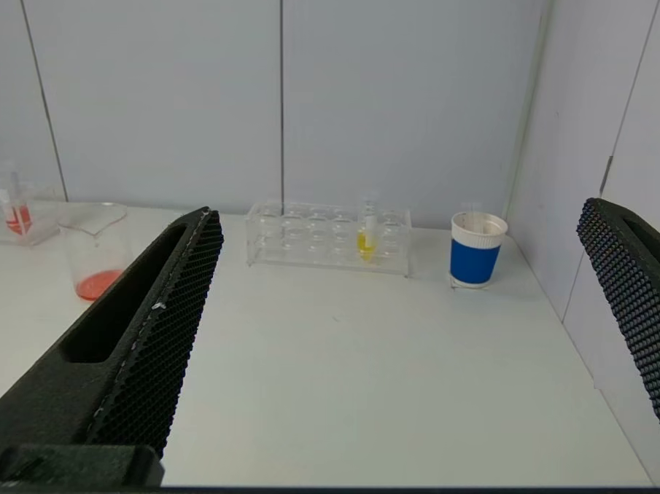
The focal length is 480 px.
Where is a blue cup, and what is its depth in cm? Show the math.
Pixel: (478, 229)
Edges: (477, 287), (479, 212)
Size in pixels = sqrt((479 - 477)**2 + (287 - 212)**2) = 75 px
Actual size ~ 10.7 cm
Depth = focal length * actual size / size in pixels = 480 * 10.7 / 75 = 68.5 cm
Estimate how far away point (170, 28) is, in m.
0.730
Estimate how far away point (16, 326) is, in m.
0.539
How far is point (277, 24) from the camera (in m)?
0.726
